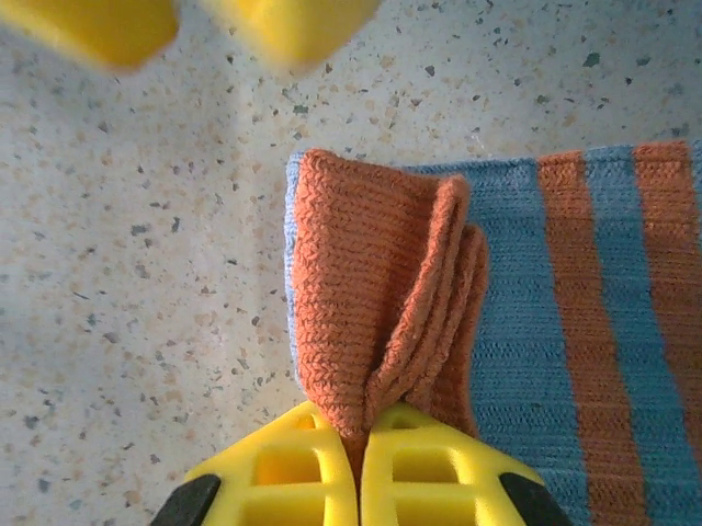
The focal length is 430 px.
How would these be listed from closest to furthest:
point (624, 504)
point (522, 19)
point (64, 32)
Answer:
point (64, 32), point (624, 504), point (522, 19)

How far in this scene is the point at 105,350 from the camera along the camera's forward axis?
113mm

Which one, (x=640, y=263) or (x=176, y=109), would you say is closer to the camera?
(x=640, y=263)

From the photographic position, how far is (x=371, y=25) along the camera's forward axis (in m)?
0.114

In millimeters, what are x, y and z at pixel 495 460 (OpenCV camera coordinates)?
(22, 30, 66)

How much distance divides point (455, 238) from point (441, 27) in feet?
0.203

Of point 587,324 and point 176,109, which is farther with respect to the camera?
point 176,109

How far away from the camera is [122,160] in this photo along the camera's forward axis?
11.8 cm

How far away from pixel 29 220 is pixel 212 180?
0.055m

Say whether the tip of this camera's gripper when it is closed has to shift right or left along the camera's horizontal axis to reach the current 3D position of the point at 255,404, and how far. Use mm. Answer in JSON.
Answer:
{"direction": "left", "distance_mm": 26}

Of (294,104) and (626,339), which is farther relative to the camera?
(294,104)

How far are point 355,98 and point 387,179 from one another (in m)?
0.038

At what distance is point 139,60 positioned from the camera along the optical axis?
7.1cm

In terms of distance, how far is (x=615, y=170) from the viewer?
0.313ft

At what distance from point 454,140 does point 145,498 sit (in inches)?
4.70

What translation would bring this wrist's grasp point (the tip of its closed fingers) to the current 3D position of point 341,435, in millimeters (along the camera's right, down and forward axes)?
(-3, -5, -18)

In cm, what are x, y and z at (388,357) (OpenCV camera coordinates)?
(0.7, 1.7, 8.1)

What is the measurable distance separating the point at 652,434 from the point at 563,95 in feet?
0.264

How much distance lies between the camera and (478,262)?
0.308ft

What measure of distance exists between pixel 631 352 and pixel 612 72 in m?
0.068

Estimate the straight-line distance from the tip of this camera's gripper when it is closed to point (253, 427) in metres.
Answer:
0.030

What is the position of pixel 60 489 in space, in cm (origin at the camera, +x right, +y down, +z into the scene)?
(-7.6, 5.8, 11.0)

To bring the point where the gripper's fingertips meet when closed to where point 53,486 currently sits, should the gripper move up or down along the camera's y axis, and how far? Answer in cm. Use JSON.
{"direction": "down", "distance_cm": 2.2}

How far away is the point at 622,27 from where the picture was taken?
0.349 feet

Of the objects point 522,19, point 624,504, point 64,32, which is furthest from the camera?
point 522,19

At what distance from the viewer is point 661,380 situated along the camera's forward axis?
9.0 cm

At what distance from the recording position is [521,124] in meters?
0.107
